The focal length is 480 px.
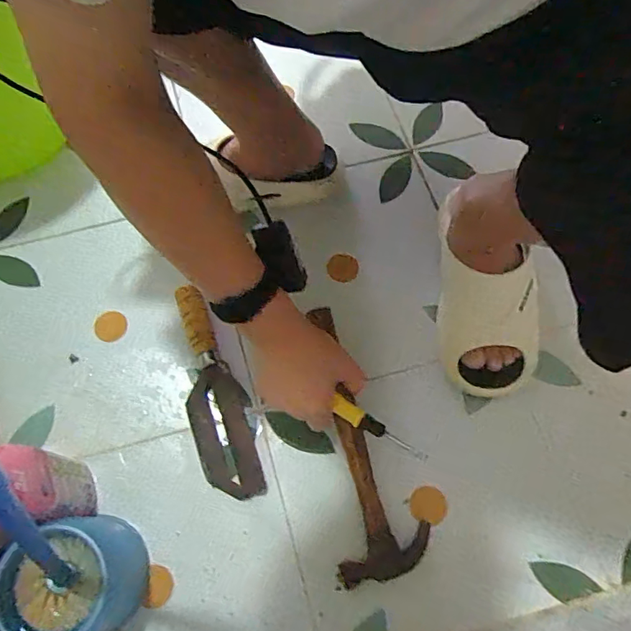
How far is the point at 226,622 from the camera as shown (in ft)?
1.510

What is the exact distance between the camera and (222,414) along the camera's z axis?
0.543 m

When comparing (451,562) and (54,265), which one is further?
(54,265)

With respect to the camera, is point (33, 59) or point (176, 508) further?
point (176, 508)

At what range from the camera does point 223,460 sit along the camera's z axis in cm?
52.5

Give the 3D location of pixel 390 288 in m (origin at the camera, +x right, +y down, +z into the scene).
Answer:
(0.095, -0.033, 0.637)

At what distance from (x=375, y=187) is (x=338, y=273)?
13.7 centimetres

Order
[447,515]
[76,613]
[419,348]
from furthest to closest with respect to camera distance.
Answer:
[419,348]
[447,515]
[76,613]

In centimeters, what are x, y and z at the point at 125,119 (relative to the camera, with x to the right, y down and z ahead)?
(-14.7, -15.1, 37.3)

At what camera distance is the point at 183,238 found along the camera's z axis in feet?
1.418

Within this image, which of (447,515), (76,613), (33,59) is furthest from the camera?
(447,515)

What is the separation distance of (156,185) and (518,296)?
1.330 ft

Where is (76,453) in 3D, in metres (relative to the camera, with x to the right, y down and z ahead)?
(-0.264, 0.152, 0.508)

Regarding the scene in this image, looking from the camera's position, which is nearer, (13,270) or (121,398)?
(121,398)

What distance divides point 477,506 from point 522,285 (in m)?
0.249

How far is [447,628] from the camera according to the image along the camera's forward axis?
0.465 m

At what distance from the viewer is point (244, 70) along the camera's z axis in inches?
19.64

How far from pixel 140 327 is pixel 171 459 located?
16.9 centimetres

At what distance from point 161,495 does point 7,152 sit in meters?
0.607

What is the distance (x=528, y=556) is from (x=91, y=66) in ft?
1.927

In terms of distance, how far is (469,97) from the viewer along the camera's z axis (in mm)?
491

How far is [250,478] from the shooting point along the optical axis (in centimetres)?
52.2

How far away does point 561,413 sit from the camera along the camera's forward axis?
1.846 ft
